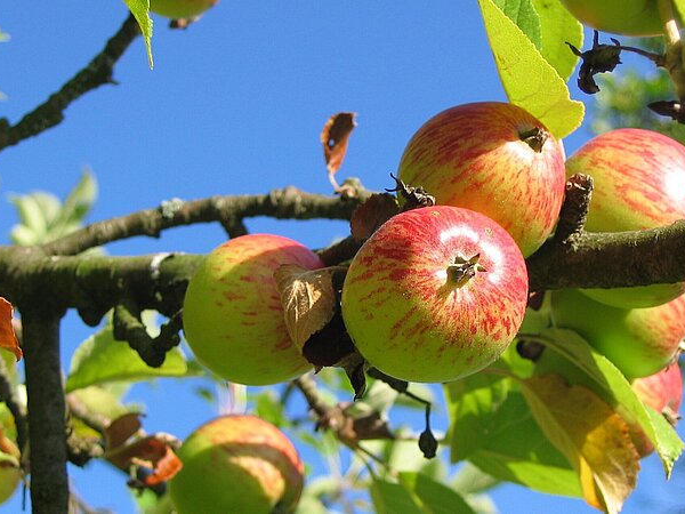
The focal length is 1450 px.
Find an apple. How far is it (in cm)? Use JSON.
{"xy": [435, 295], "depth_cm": 46.0}
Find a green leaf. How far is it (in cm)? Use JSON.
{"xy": [617, 392], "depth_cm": 57.0}
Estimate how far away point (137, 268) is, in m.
0.655
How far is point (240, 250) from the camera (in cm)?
55.5
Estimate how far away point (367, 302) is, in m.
0.464
